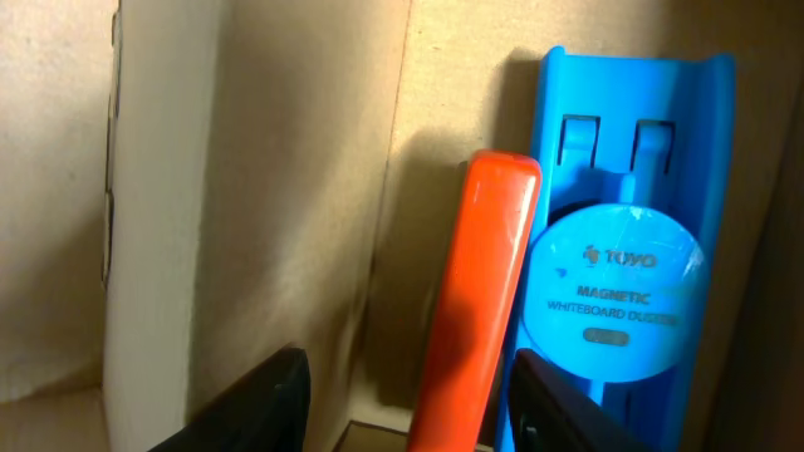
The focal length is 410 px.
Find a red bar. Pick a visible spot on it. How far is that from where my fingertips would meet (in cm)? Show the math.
Where the fingertips would meet: pixel (400, 370), depth ≈ 9.5 cm
Red bar: pixel (504, 177), depth ≈ 10.7 cm
Ahead = object depth − fingertip depth = 10.7 − 9.5 = 1.2 cm
Right of the fingertips ≈ 2.7 cm
Down from the fingertips ≈ -4.6 cm
Distance = √(ahead² + right² + down²) = √(1.2² + 2.7² + (-4.6)²) = 5.5 cm
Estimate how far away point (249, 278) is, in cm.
8.0
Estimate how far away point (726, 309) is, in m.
0.139
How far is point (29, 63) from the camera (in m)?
0.141
